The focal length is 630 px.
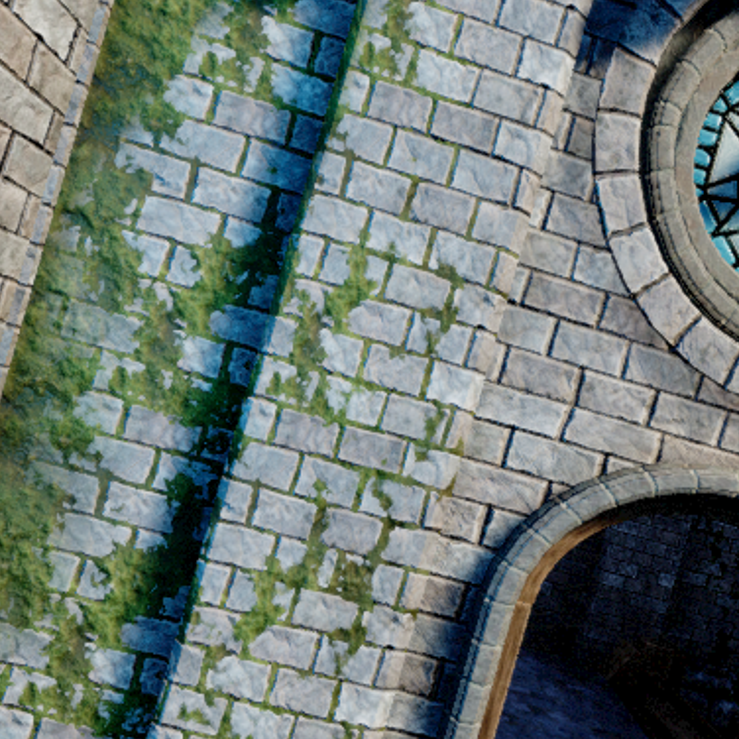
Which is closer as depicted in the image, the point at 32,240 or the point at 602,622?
the point at 32,240

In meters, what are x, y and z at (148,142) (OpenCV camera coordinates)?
(-0.97, -1.02, 3.15)

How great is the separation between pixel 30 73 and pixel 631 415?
9.59 feet

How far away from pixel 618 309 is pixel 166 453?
2218 mm

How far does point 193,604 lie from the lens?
282 cm

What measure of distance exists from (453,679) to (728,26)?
11.2ft

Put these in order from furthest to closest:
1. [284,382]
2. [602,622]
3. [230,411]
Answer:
[602,622] → [230,411] → [284,382]

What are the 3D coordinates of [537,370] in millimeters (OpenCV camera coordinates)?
(803, 9, 2876)

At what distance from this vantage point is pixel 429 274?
2.82 metres

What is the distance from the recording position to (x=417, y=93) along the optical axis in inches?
113

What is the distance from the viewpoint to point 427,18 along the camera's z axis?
9.47 ft

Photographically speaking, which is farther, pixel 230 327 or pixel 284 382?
pixel 230 327

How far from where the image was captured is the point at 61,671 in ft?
9.99

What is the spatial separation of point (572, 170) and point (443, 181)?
2.08 feet

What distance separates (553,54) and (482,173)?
629 millimetres

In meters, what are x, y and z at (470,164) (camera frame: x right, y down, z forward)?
(0.47, -0.90, 2.84)

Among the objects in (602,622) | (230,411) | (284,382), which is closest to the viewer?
(284,382)

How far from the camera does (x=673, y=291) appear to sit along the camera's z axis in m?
2.81

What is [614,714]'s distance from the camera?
6.61 meters

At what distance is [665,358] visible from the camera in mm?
2839

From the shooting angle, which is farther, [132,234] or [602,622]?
[602,622]

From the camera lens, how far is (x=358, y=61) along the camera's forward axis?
289 centimetres

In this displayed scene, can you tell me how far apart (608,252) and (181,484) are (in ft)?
7.46
